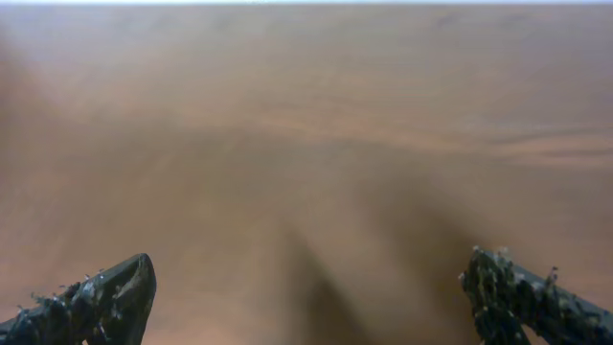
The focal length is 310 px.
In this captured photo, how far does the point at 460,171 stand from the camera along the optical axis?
0.805 ft

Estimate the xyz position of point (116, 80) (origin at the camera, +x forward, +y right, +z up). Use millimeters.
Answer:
(391, -238, 116)

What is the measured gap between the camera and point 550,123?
10.74 inches

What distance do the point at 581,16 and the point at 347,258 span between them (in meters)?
0.462

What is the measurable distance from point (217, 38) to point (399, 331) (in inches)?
16.95

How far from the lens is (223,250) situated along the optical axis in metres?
0.216

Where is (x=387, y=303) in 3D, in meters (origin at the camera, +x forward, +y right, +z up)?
(0.183, 0.049, -0.078)

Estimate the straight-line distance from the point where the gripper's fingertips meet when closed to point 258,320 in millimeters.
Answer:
106

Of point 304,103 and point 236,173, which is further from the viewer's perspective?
point 304,103

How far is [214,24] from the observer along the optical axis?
1.585 ft

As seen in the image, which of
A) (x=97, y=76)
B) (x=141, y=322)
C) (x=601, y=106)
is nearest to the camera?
(x=141, y=322)

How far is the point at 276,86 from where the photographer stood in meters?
0.348

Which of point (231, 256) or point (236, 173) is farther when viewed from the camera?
point (236, 173)

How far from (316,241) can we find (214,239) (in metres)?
0.073

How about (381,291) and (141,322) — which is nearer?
(141,322)

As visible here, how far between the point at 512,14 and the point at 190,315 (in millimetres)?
521

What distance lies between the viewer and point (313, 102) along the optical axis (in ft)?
1.063

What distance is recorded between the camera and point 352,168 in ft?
0.842

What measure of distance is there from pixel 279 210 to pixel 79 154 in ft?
0.702

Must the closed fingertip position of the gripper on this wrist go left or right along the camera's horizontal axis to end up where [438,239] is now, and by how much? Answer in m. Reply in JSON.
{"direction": "right", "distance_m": 0.090}

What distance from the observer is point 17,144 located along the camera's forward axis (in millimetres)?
318

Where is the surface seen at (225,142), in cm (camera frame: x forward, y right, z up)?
(29.2, -7.3, 2.7)

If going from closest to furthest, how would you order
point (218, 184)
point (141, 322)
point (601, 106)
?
point (141, 322), point (218, 184), point (601, 106)

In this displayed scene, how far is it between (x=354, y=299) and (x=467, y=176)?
13.3cm

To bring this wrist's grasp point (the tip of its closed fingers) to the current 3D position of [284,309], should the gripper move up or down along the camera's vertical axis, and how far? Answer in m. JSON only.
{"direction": "down", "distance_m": 0.048}

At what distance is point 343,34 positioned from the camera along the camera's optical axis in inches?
16.55

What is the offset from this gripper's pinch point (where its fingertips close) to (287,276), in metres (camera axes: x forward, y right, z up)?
(0.105, -0.010, -0.033)
